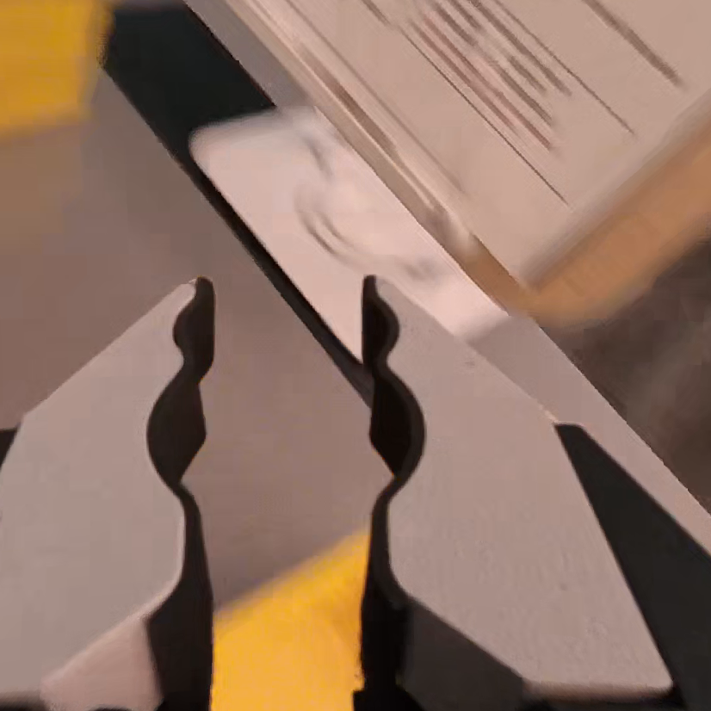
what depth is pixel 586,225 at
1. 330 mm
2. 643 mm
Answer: 1
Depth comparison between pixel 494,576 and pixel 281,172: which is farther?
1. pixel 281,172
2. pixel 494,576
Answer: 1
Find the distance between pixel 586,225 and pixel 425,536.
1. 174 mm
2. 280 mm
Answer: 2
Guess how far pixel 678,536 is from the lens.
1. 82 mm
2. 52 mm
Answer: 1
